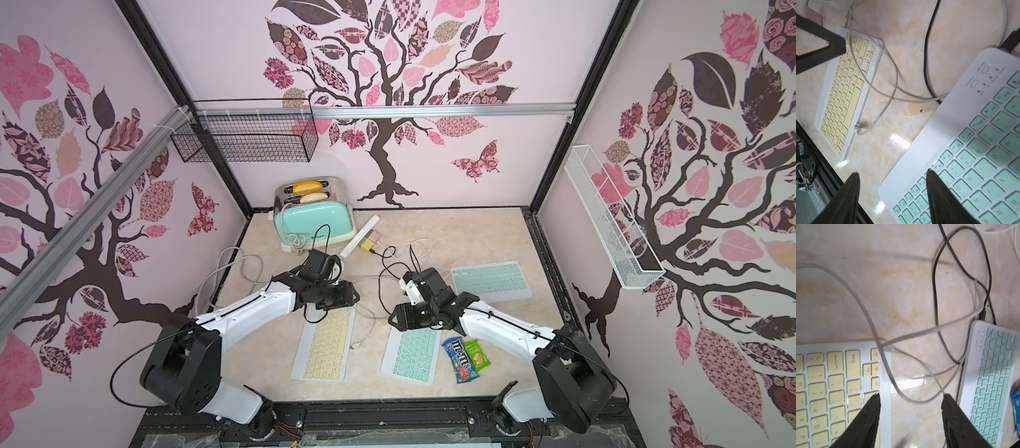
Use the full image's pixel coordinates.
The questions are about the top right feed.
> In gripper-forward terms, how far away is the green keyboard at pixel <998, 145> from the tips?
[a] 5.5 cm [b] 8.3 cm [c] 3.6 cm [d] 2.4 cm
c
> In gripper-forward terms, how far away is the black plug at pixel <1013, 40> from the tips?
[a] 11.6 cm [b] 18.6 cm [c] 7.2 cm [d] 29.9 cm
c
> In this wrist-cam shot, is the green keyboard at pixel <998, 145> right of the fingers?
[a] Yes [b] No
a
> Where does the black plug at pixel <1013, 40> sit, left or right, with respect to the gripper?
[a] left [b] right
b
